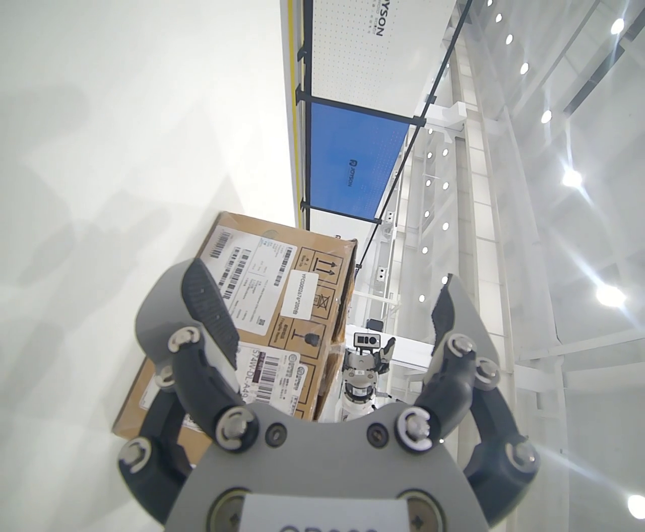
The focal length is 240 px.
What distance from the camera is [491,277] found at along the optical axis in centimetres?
622.5

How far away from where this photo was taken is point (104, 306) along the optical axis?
16.0 cm

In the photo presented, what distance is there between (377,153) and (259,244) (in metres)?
2.523

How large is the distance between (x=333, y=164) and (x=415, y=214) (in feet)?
19.945

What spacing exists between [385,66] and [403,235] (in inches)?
255.86

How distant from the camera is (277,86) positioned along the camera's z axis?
338 millimetres

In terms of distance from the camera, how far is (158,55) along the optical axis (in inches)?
5.88

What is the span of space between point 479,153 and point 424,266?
3.757 meters

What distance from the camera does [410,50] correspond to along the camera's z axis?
1.653 meters

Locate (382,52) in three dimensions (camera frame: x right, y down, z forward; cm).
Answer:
(38.9, -158.3, 171.0)

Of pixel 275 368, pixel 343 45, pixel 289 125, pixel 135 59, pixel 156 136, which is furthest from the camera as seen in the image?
pixel 289 125

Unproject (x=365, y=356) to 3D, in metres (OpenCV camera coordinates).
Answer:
(0.075, 0.189, 0.502)

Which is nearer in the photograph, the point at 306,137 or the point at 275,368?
the point at 275,368

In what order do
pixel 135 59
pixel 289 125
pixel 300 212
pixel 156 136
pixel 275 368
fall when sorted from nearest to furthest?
pixel 135 59, pixel 156 136, pixel 275 368, pixel 289 125, pixel 300 212

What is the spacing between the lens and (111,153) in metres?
0.139

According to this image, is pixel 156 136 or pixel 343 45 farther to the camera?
pixel 343 45

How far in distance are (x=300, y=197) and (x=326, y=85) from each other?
1.426m

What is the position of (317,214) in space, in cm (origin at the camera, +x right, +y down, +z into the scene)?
(-16.1, -74.4, 350.4)

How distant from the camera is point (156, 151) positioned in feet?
0.563

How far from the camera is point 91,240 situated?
14.0 centimetres

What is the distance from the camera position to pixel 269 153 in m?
0.378

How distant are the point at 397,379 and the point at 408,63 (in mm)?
7892
